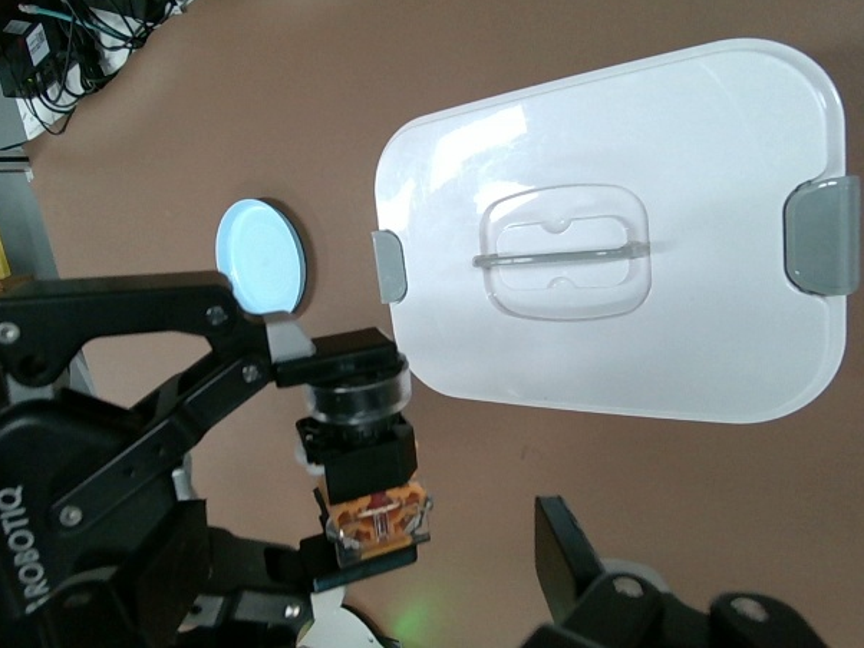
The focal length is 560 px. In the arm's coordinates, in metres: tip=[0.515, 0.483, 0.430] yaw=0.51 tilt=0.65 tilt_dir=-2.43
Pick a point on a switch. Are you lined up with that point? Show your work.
Switch: pixel (373, 511)
Spot straight below the gripper: (630, 313)
Offset right in the picture ≈ -0.040 m
Offset up in the picture ≈ -0.042 m
Picture right, in the arm's axes = (cos(yaw), sin(yaw)) = (cos(0.51), sin(0.51)) = (0.873, 0.488)
Picture up, in the arm's axes = (-sin(yaw), cos(yaw)) = (-0.488, 0.873)
Move = offset right · picture right + offset up · picture up = -0.040 · (0.873, 0.488) + (-0.042) · (-0.488, 0.873) = (-0.014, -0.056) m
Goal = tip + move = (0.515, 0.483) + (-0.014, -0.056) = (0.501, 0.427) m
Length of the move = √((-0.014)² + (-0.056)²) = 0.058 m
Lined up (within 0.02 m)? 0.058 ≥ 0.02, so no
